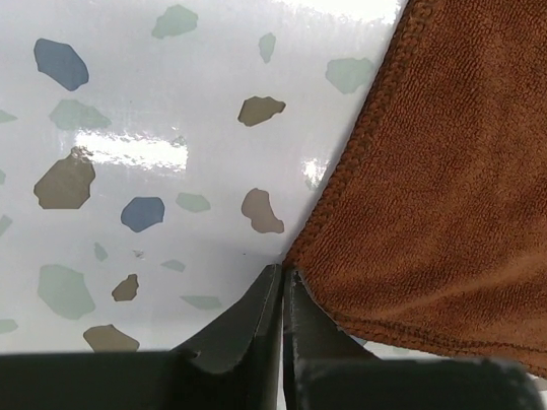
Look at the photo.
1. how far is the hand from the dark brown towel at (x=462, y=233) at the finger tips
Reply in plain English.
Measured at the fingertips, my distance to the dark brown towel is 6.9 centimeters.
